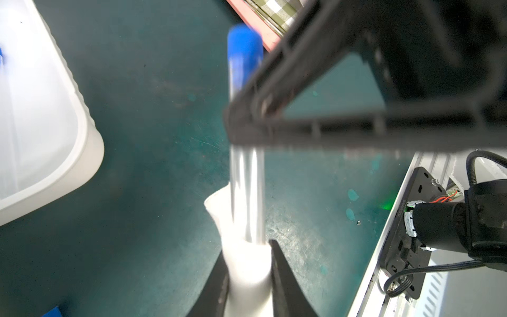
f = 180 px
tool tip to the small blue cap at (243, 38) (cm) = 9.6
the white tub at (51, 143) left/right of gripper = left
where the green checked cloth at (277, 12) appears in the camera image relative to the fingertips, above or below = above
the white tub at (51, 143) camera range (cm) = 18.8
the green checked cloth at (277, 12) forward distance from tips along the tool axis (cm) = 34.1
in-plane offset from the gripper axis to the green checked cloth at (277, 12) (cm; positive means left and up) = (-5.0, +15.6)
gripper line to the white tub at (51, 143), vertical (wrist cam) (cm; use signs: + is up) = +1.1
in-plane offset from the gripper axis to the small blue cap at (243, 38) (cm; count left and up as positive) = (+0.3, +9.4)
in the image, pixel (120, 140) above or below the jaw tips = above
